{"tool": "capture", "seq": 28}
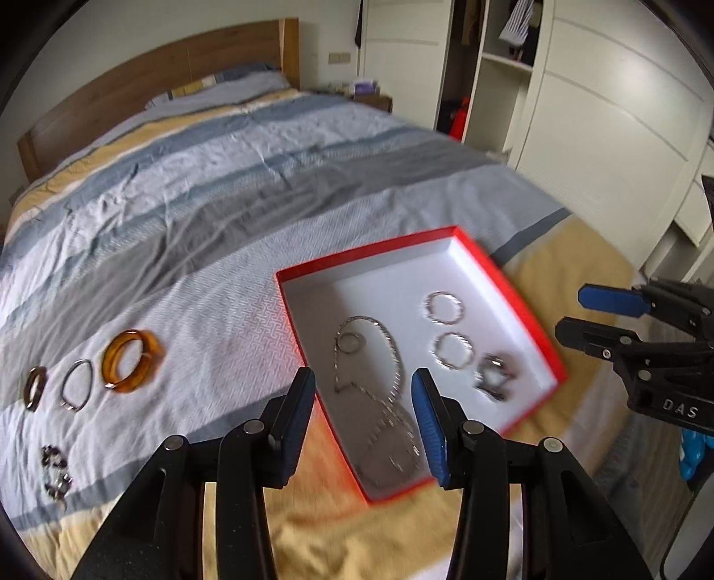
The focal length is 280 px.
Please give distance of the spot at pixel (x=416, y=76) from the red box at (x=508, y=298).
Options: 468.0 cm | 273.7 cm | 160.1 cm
160.1 cm
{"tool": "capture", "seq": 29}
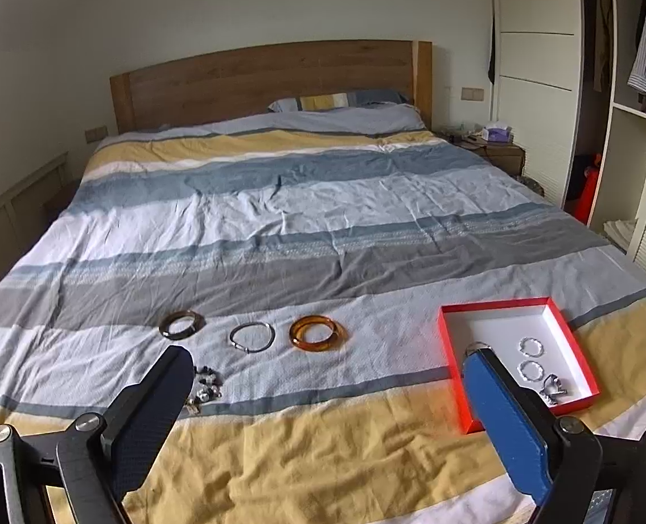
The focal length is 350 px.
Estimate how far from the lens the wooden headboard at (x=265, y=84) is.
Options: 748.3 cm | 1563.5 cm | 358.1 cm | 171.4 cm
171.4 cm
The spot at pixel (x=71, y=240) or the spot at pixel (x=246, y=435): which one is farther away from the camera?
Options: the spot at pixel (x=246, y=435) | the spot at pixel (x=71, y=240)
the spot at pixel (x=71, y=240)
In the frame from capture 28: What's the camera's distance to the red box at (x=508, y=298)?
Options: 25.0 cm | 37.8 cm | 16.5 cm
25.0 cm
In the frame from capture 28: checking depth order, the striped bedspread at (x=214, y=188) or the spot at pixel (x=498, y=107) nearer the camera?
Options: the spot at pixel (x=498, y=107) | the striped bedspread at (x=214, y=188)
the striped bedspread at (x=214, y=188)
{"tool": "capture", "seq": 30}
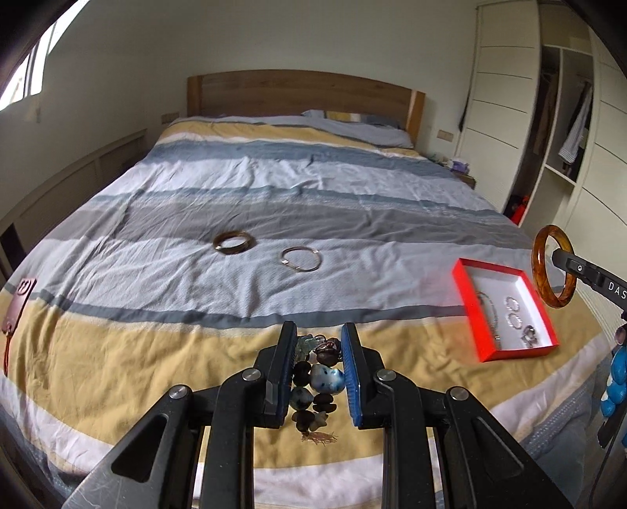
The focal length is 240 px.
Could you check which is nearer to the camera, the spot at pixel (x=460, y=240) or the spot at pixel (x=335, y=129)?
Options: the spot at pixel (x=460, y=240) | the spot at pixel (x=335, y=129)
the spot at pixel (x=460, y=240)
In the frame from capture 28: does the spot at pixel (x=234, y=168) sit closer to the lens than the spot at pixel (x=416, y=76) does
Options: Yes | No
Yes
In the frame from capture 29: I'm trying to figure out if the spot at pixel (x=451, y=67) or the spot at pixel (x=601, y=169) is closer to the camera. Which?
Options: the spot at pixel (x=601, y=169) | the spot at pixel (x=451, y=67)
the spot at pixel (x=601, y=169)
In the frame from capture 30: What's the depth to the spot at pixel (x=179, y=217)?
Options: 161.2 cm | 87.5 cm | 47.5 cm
47.5 cm
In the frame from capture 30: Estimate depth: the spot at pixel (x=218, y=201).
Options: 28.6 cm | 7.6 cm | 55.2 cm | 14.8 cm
55.2 cm
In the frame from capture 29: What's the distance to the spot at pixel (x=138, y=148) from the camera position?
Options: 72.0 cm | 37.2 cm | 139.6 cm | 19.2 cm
139.6 cm
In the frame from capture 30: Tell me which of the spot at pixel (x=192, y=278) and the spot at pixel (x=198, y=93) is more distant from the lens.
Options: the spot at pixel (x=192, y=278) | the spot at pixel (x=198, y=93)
the spot at pixel (x=198, y=93)
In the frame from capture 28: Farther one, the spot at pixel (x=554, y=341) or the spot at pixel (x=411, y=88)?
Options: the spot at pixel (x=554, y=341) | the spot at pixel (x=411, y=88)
the spot at pixel (x=411, y=88)
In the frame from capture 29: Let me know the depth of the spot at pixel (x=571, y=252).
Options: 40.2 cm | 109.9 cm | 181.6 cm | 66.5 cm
66.5 cm
